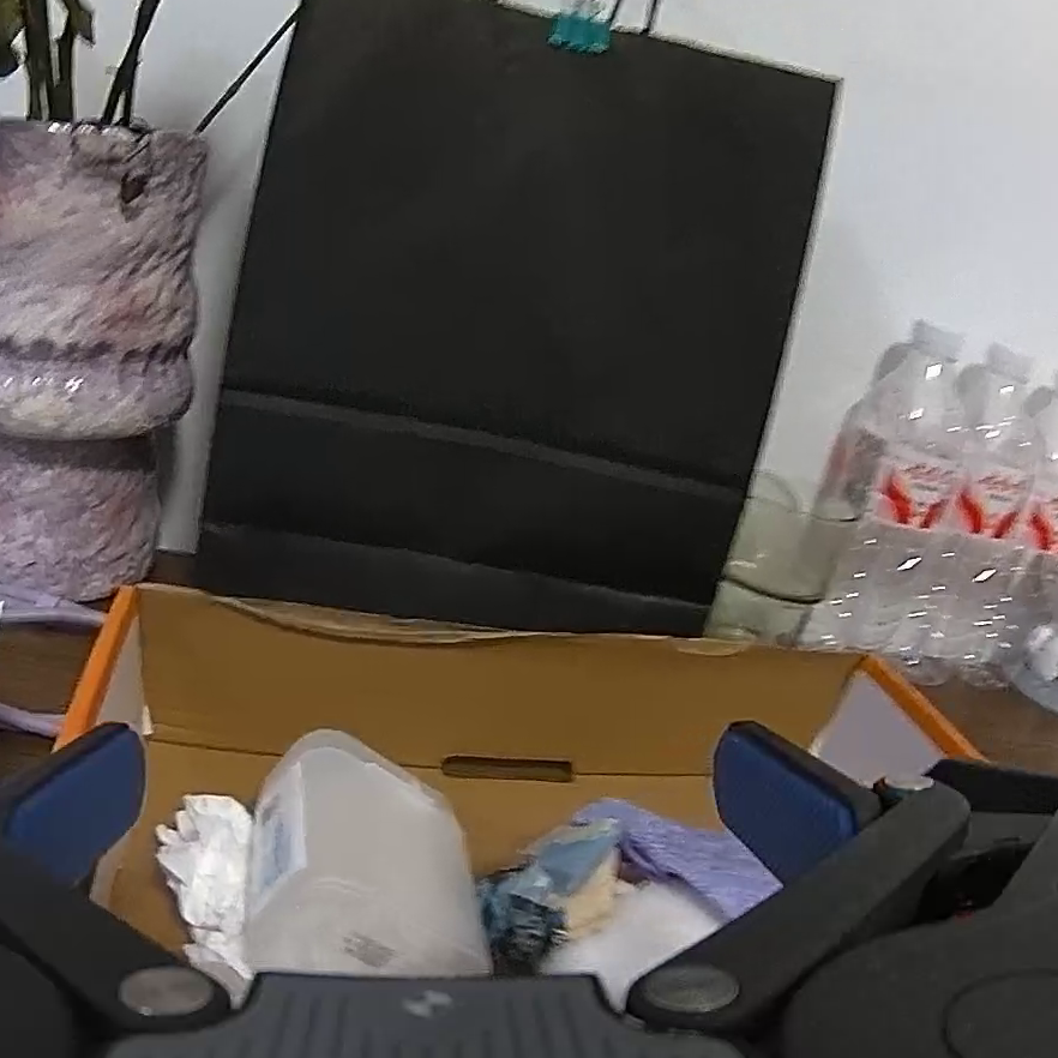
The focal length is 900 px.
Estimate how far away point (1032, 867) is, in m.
0.070
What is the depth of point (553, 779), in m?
0.377
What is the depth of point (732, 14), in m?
0.439
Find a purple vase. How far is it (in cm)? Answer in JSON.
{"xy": [73, 296], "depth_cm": 37.2}
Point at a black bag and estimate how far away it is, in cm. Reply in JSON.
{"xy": [520, 280], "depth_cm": 39.0}
